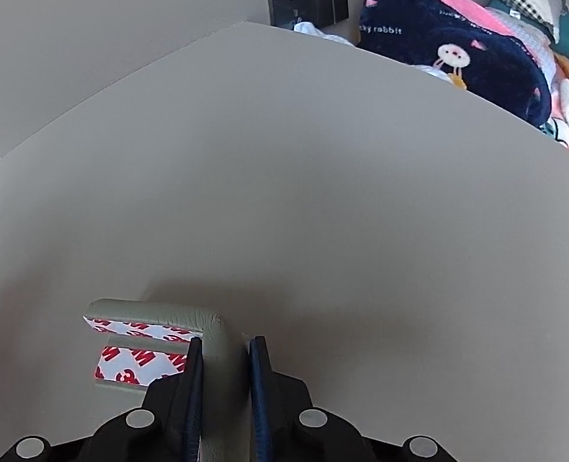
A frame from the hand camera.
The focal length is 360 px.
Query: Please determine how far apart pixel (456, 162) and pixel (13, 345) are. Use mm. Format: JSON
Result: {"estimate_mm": 273}
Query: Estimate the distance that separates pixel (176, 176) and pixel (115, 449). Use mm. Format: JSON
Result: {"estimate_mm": 169}
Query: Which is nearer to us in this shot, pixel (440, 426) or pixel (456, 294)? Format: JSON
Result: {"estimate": "pixel (440, 426)"}
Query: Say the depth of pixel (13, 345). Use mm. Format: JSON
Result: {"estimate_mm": 137}
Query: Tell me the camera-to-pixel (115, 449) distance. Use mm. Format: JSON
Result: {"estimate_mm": 59}
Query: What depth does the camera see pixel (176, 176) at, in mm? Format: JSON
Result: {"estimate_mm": 206}
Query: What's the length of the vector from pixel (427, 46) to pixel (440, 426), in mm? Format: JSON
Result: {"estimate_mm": 460}
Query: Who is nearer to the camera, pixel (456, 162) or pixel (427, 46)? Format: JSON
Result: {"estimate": "pixel (456, 162)"}
